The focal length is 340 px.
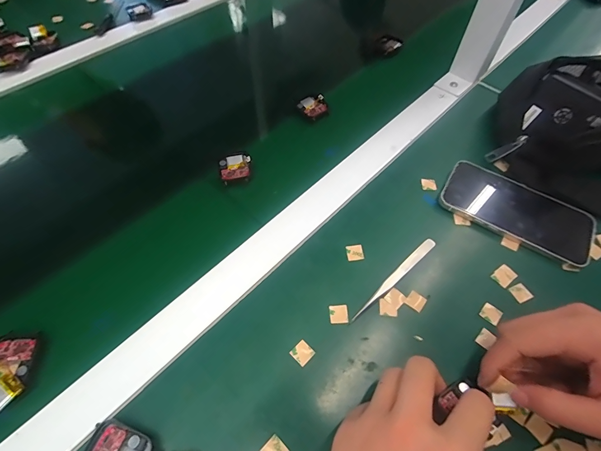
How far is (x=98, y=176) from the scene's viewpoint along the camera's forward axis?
1.022 meters

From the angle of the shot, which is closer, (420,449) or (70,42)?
(420,449)

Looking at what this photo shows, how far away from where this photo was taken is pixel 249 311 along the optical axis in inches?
16.54

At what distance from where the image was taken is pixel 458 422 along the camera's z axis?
0.641 ft

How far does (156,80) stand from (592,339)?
111.7 cm

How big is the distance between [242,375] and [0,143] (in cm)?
98.8

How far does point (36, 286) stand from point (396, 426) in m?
1.006

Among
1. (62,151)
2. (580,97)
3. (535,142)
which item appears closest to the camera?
(580,97)

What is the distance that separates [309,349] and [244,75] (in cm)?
98.2

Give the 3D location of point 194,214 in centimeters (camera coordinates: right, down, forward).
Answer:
(-37.4, -3.9, 120.9)

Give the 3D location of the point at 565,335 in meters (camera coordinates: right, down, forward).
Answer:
(0.170, 0.070, 0.219)

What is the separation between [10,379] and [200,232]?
973 millimetres

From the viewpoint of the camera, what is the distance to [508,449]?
0.804 ft

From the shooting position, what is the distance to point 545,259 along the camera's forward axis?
0.333m

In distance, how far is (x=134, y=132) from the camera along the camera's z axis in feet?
3.443

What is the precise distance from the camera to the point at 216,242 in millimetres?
1241

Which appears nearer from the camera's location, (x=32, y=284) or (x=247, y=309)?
(x=247, y=309)

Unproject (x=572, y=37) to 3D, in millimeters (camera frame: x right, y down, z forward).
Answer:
(490, -339, 616)

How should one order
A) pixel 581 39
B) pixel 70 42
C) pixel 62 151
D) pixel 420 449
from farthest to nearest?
pixel 62 151 > pixel 581 39 > pixel 70 42 > pixel 420 449

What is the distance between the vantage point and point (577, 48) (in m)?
0.603

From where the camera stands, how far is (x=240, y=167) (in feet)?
1.247

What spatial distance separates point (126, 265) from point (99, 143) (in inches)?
14.47

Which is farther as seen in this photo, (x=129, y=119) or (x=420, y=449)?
(x=129, y=119)
